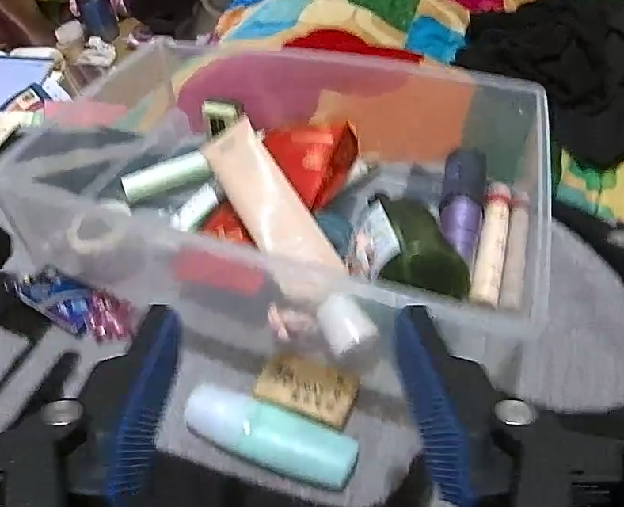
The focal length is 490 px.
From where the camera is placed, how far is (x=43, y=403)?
0.669ft

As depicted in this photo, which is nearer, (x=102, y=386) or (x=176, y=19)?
(x=102, y=386)

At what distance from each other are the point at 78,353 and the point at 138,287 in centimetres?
5.0

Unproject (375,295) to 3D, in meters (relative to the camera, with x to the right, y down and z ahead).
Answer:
(0.020, 0.014, 0.156)

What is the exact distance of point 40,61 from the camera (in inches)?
31.52

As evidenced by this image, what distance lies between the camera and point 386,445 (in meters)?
0.191

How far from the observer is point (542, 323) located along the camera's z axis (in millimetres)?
142

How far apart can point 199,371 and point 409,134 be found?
182 mm

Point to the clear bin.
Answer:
(523, 226)

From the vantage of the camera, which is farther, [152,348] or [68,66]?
[68,66]

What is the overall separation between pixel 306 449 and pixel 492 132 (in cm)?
20.0

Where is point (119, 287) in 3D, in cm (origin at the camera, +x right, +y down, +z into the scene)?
(-9.6, 1.9, 23.4)

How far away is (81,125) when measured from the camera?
0.261 metres

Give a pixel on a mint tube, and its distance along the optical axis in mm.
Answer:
[274, 436], 180 mm

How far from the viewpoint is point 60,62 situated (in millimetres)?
818

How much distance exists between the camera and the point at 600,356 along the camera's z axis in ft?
0.679

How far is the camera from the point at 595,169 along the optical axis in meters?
0.489

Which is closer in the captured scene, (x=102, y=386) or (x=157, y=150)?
(x=102, y=386)

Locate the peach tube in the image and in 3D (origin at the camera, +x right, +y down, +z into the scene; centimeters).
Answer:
[274,207], at (-1.8, -2.2, 23.8)

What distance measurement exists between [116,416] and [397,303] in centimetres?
9.8
